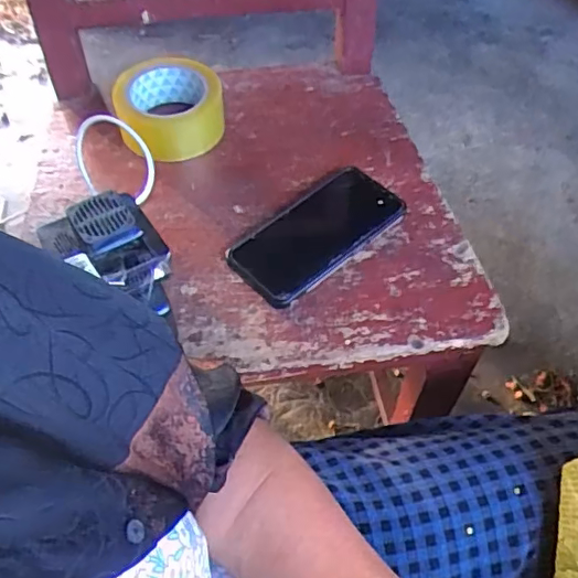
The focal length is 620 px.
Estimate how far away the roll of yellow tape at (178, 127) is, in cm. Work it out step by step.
Opposite edges: (112, 107), (224, 107)
True span ≈ 11.5 cm
Span in pixels = 224 - 112 = 112 px
Depth = focal length * true span / span in pixels = 620 * 11.5 / 112 = 63.7 cm
